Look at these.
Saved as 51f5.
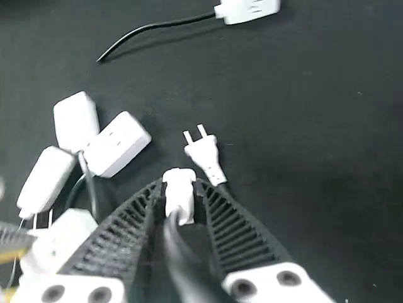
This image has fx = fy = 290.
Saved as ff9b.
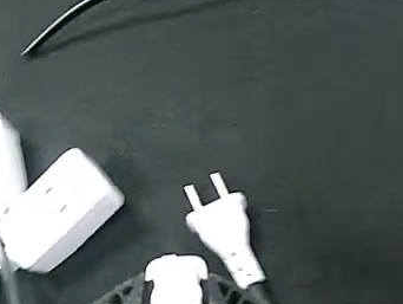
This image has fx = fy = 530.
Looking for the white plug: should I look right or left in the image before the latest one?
left
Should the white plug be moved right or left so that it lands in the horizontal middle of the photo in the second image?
right
